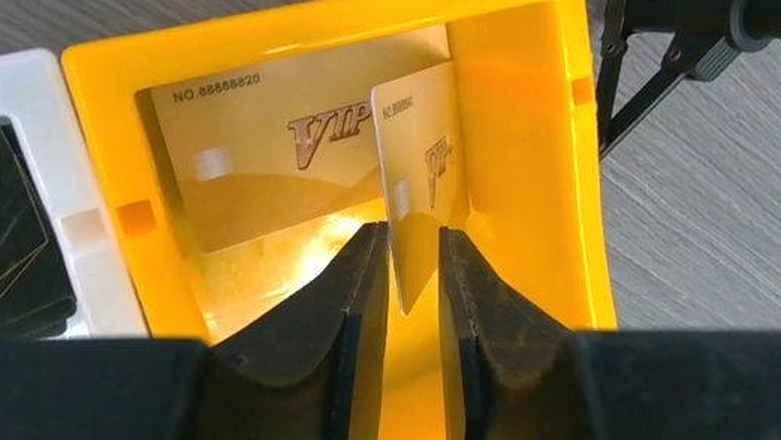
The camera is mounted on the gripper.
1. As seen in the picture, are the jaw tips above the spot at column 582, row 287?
Yes.
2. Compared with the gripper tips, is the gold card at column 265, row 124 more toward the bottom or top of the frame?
The gold card at column 265, row 124 is closer to the top edge than the gripper tips.
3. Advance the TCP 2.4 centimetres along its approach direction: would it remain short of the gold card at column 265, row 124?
yes
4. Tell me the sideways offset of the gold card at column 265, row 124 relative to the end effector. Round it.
From here, 4 centimetres to the left.
